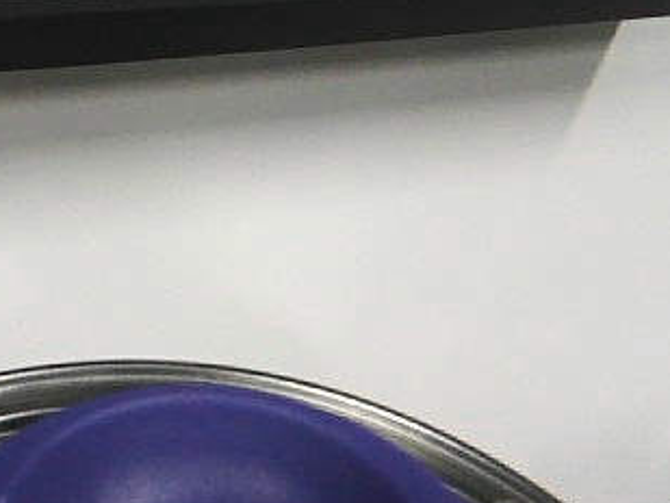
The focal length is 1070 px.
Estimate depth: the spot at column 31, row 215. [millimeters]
381 mm.
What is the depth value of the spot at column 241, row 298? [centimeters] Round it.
44 cm.
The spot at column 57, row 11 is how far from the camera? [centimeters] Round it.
29 cm.
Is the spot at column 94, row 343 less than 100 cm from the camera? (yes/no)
Yes.
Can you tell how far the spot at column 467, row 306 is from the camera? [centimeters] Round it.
50 cm.
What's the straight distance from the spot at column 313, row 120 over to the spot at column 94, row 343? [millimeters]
123 mm.
